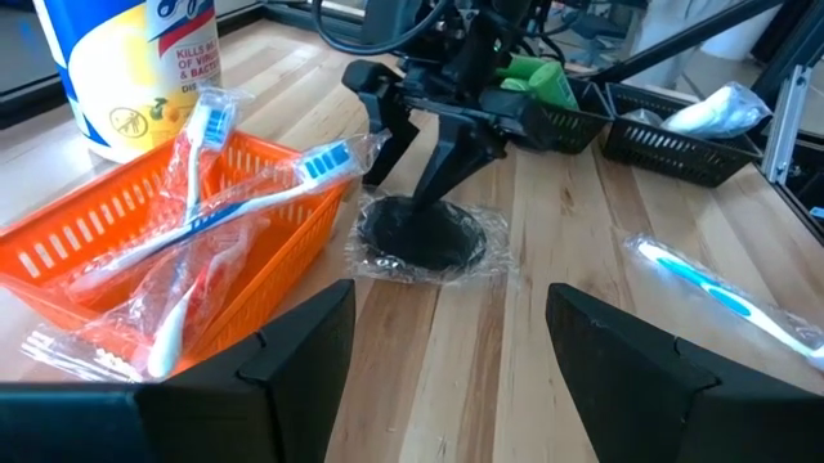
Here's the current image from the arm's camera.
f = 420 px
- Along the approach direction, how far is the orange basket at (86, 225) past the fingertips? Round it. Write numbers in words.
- Eleven centimetres.
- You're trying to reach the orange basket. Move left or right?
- Left.
